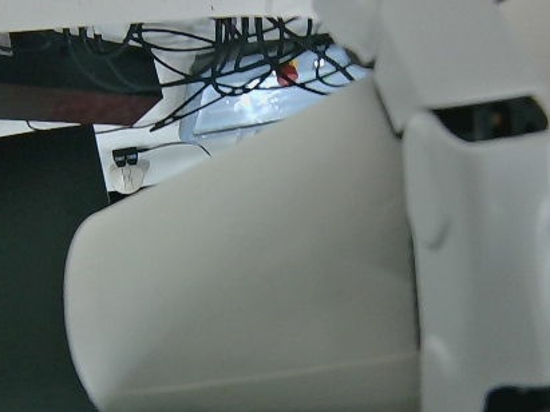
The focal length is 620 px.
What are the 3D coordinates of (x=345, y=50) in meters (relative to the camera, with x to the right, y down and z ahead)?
(0.014, -0.031, 0.126)

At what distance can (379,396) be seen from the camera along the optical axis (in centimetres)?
9.7

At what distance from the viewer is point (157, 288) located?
0.116 m

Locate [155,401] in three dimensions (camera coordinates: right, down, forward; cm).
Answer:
(-2.3, 3.8, 11.8)

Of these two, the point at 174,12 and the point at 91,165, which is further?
the point at 91,165

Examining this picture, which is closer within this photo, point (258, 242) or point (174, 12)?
point (258, 242)

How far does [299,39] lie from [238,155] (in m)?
0.604

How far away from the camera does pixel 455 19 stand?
9.0 cm

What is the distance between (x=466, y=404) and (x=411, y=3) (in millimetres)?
58

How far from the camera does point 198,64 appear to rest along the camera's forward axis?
0.759 m

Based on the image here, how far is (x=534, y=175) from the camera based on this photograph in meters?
0.075

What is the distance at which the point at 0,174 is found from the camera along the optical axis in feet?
2.150

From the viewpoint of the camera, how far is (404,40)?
0.091 m

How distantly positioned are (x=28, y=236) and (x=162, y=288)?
22.39 inches

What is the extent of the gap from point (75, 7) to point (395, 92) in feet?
1.610

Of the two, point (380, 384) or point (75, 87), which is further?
point (75, 87)

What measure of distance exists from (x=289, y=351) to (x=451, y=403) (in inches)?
1.13

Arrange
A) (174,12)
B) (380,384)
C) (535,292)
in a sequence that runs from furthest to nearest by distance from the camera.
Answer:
(174,12) → (380,384) → (535,292)

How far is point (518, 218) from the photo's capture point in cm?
7.5

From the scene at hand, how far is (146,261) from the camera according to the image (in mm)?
120

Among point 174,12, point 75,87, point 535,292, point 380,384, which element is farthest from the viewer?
point 75,87

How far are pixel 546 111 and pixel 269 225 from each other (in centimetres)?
4.7

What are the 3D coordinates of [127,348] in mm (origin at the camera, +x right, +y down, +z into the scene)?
(-29, 28, 119)
